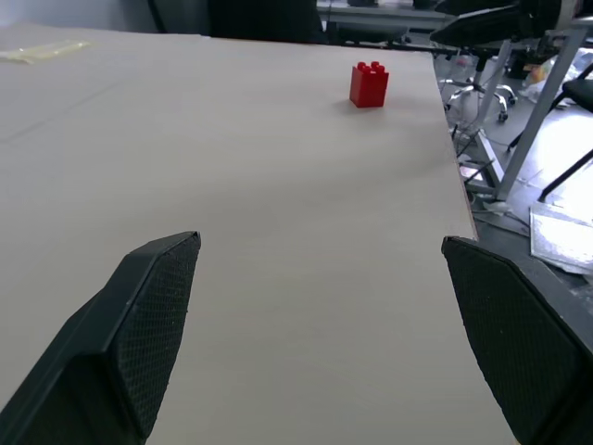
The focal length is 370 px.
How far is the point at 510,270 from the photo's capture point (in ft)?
0.239

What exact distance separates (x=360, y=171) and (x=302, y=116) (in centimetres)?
13.3

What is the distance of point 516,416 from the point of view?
0.226 ft

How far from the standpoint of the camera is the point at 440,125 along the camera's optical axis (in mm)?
386

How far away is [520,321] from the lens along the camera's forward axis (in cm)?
6.9

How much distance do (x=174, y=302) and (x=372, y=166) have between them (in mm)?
264

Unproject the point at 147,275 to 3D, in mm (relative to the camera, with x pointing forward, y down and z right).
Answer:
(71, 10, -29)

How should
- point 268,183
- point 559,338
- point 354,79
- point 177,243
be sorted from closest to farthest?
point 559,338 → point 177,243 → point 268,183 → point 354,79

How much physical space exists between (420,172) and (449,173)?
25 mm

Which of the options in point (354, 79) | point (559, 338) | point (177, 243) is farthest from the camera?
point (354, 79)

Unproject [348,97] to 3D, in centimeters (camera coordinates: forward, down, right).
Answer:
(45.2, -15.6, 6.5)

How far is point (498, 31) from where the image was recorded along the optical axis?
36.0 cm

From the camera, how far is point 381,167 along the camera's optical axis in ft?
1.039

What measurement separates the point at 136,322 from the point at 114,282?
0.033 ft

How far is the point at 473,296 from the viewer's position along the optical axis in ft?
0.278

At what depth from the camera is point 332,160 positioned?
0.325 m

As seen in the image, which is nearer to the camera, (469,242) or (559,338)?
(559,338)

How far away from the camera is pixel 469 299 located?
0.287ft

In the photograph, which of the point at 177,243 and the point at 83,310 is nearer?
the point at 83,310

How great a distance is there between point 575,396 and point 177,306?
76mm

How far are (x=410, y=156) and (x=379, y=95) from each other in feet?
0.428

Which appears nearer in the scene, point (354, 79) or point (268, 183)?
point (268, 183)

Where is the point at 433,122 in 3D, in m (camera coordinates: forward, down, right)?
(0.391, -0.109, 0.147)
